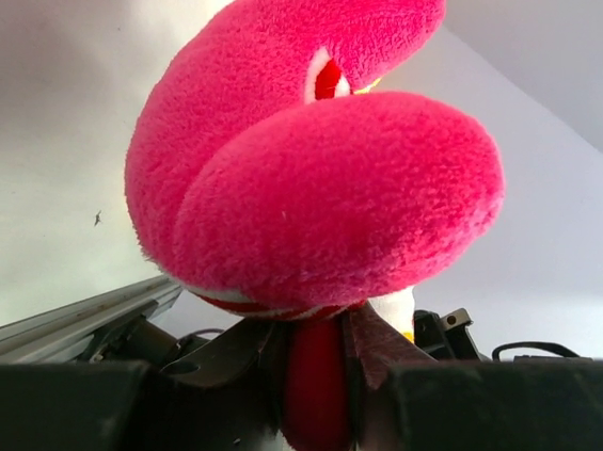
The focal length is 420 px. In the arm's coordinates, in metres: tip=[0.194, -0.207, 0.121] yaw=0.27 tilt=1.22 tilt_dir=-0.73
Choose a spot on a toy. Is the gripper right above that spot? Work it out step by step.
Toy: at (294, 198)
Where the gripper would land: (23, 101)
Error right in the picture ≈ 0.033 m
Error up in the picture ≈ 0.066 m (measured in the arm's xy plane; from this camera angle, the point appears below the landing spot)
Picture right, in the arm's axes = (cos(yaw), sin(yaw)) = (cos(0.27), sin(0.27)) = (0.964, 0.267)
Picture up, in the arm's axes = (-sin(yaw), cos(yaw)) = (-0.267, 0.964)
Move = error right × picture right + error up × picture up = 0.033 × (0.964, 0.267) + 0.066 × (-0.267, 0.964) = (0.014, 0.072) m
New position = tip + move = (0.194, -0.207) + (0.014, 0.072) = (0.208, -0.135) m
Length of the move = √(0.014² + 0.072²) = 0.073 m
Lined up (within 0.02 m)? 0.073 ≥ 0.02, so no
